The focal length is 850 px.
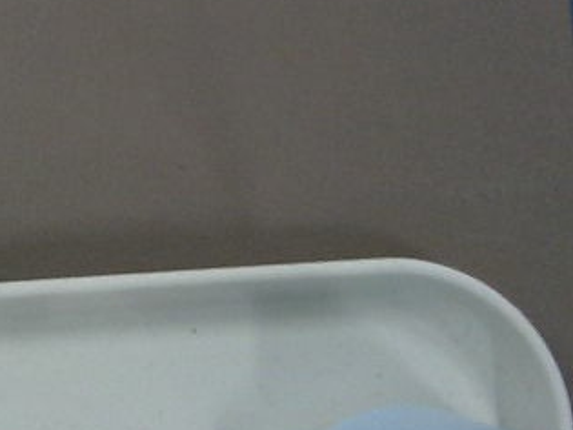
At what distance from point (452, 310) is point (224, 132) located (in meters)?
0.059

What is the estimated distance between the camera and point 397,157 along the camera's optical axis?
0.185 metres

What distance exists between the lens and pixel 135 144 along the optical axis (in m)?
0.179

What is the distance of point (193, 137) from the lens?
0.591 ft

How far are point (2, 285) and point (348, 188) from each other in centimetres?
7.5

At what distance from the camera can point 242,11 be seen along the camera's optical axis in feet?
0.594

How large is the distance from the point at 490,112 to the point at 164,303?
8.1 cm

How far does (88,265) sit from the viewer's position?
0.178 m

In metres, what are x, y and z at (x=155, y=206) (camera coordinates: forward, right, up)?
(0.179, -0.028, 0.002)

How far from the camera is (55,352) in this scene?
6.79 inches

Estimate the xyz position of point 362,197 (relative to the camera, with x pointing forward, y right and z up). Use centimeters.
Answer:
(18.5, 1.6, 0.4)

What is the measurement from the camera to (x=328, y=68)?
0.602 ft

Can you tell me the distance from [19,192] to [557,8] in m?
0.124

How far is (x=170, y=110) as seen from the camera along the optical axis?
0.180 meters

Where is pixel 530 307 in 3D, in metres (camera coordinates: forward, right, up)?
(0.189, 0.051, -0.019)

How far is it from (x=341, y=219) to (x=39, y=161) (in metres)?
0.066

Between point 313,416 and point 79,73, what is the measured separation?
8.7cm

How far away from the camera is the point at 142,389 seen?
174 mm
